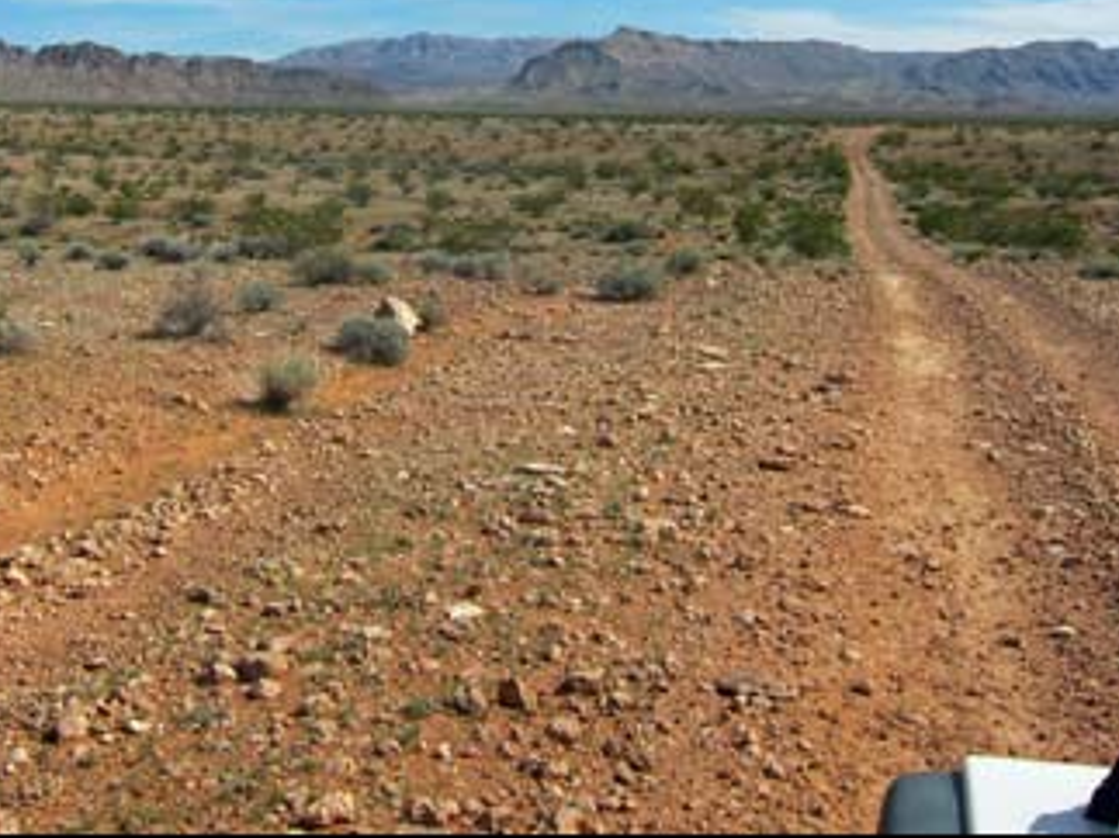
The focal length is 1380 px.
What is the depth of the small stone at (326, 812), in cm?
517.2
